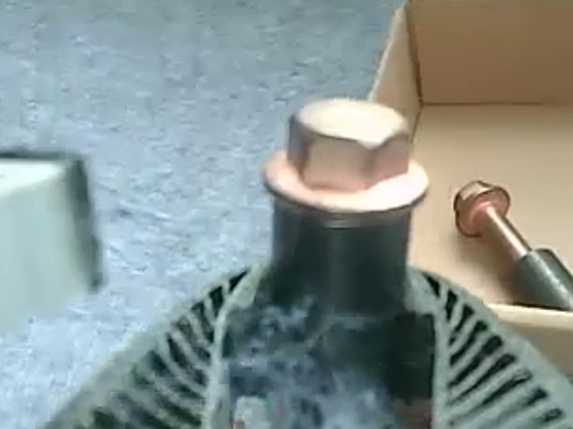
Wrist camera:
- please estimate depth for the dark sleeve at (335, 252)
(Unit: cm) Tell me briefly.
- Roughly 10.1 cm.
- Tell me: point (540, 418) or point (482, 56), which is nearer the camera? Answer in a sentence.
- That's point (540, 418).
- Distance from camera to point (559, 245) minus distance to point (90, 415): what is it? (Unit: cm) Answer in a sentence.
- That's about 18.4 cm.
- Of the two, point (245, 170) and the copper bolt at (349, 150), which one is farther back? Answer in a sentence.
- It would be point (245, 170).
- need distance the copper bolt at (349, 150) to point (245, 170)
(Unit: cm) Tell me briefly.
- Best guess: 24.7 cm.
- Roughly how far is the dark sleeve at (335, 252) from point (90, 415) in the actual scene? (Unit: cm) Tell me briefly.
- About 3.1 cm.
